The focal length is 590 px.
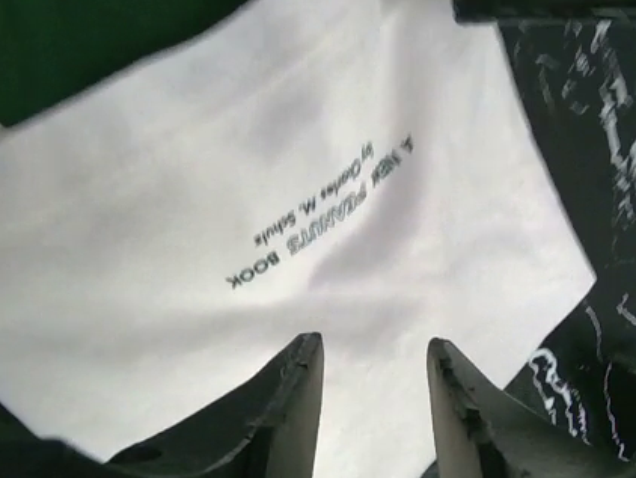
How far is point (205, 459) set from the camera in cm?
7.3

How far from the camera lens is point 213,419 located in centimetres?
9.1

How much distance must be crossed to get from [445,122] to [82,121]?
0.495 ft

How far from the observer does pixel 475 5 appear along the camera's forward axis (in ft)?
0.637

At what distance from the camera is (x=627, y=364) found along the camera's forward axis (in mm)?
372

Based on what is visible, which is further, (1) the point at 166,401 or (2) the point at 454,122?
(2) the point at 454,122

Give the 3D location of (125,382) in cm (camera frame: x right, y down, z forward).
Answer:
(-6.9, 5.2, 21.8)

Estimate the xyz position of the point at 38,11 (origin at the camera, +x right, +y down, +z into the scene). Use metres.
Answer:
(-0.086, -0.070, 0.195)

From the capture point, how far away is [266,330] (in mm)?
241

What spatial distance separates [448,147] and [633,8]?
0.357 ft

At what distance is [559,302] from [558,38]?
145 millimetres

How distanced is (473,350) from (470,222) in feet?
0.226

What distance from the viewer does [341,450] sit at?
269mm

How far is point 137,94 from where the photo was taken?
0.203 m

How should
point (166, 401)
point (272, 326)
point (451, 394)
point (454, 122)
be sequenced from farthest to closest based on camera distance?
point (454, 122) → point (272, 326) → point (166, 401) → point (451, 394)

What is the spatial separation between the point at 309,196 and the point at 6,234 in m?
0.102

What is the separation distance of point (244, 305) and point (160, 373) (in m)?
0.040

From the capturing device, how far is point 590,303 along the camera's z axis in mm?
344

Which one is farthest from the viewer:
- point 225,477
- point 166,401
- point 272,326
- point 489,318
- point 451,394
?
point 489,318

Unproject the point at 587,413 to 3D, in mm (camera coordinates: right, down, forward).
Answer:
(174, 113, 359)

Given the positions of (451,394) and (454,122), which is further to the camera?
(454,122)

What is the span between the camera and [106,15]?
20.4cm

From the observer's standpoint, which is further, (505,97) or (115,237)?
(505,97)
